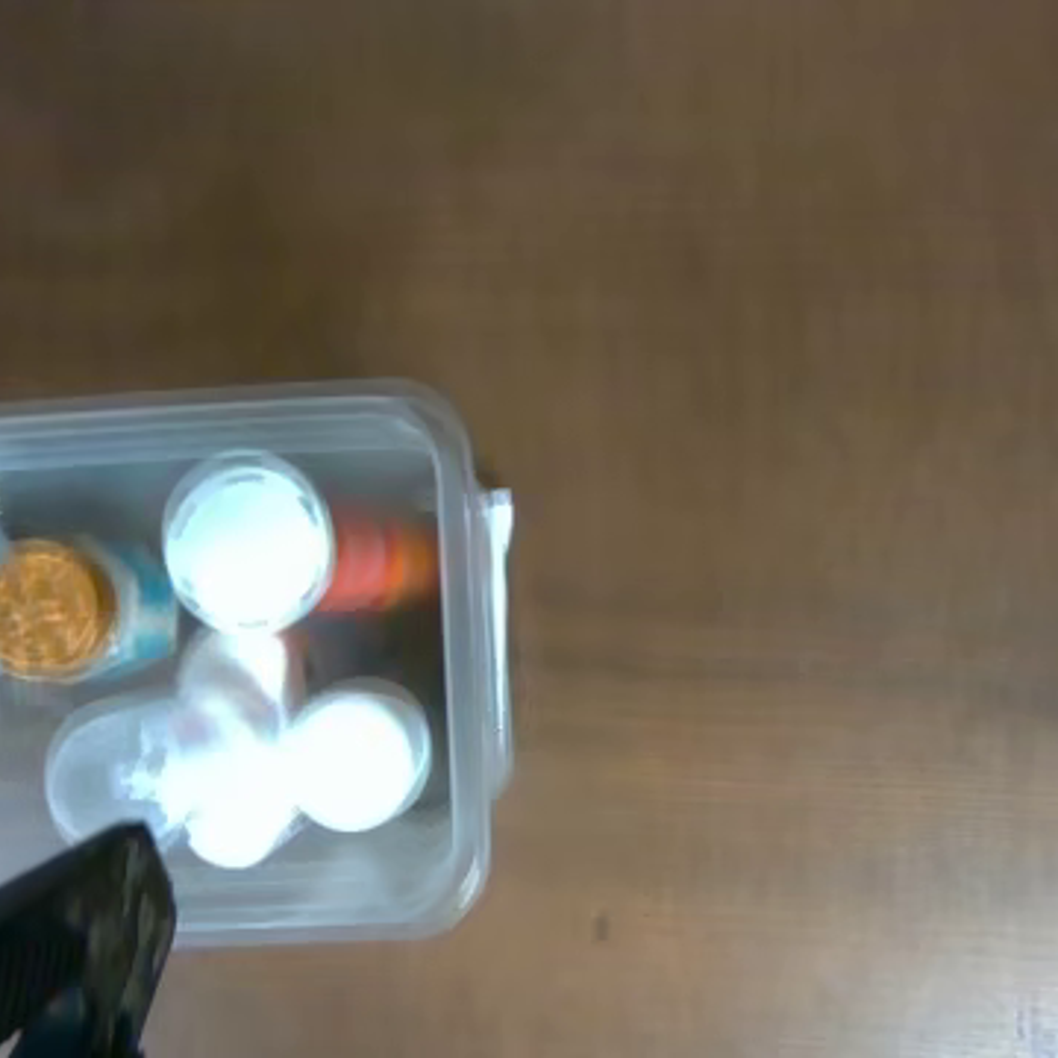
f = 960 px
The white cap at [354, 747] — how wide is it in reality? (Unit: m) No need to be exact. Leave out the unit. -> 0.03
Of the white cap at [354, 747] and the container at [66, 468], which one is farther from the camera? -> container
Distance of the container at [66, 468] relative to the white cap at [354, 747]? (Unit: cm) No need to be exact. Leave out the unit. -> 21
